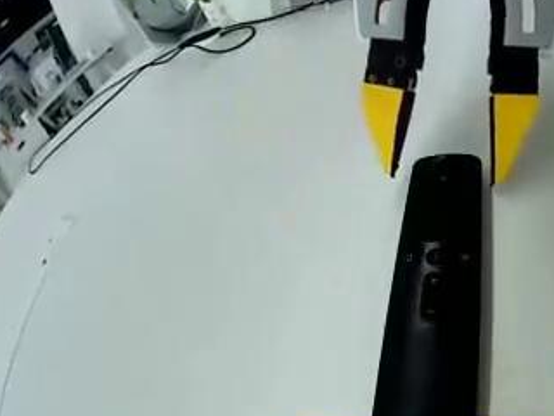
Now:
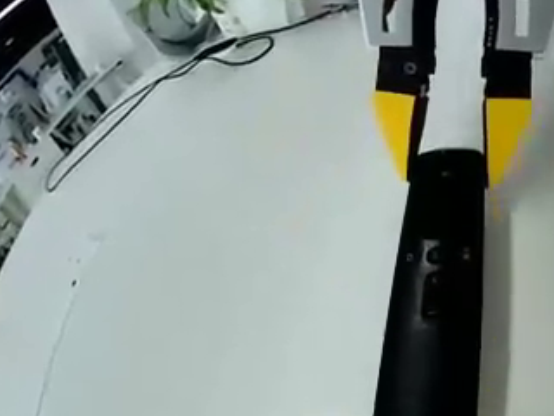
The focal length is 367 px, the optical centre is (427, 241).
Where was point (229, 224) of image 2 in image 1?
[198, 213]
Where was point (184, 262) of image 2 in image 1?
[152, 250]
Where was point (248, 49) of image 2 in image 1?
[230, 38]
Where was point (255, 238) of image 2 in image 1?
[222, 228]
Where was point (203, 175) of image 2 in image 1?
[177, 164]
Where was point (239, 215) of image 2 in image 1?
[209, 204]
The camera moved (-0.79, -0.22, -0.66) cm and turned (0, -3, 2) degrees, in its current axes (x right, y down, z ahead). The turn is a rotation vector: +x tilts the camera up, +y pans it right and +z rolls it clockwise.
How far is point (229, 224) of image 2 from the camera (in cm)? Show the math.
Same point in image 1: (198, 213)
Lens distortion: too large to triangulate
Estimated depth ~ 24.0 cm
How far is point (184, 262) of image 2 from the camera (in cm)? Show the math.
Same point in image 1: (152, 250)
Lens distortion: too large to triangulate
Estimated depth ~ 22.8 cm
